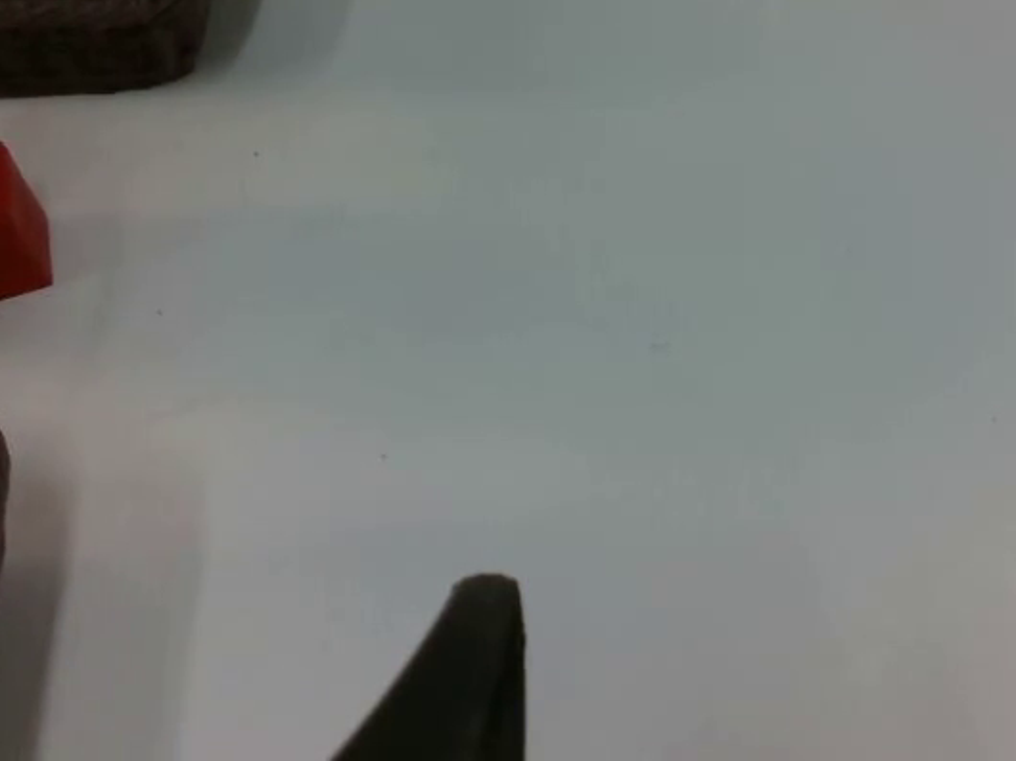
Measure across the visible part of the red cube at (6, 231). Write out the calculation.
Actual size ≈ 6.6 cm
Edges: (6, 148), (6, 298)
Size in pixels = 298 - 148 = 150 px
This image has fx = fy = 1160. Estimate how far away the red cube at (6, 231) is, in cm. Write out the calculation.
Distance from the camera = focal length · actual size / size in pixels = 1160 · 6.6 / 150 = 51.0 cm
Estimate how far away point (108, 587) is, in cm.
43.6
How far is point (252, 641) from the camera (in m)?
0.42
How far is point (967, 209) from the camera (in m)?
0.54
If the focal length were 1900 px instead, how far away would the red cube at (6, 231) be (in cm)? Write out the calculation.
Distance from the camera = focal length · actual size / size in pixels = 1900 · 6.6 / 150 = 83.6 cm
